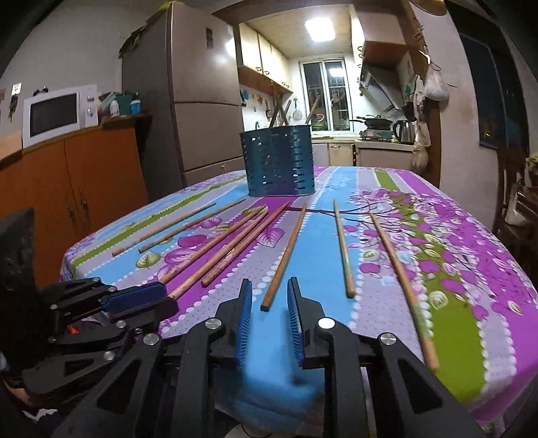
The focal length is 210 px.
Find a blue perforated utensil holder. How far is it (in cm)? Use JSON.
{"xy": [278, 162], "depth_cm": 38.9}
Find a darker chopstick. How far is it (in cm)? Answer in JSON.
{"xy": [285, 257], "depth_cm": 19.7}
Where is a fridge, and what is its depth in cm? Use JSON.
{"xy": [201, 84], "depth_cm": 86.3}
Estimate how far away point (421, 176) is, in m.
1.17
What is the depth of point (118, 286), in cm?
17.9
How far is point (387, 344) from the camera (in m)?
0.06
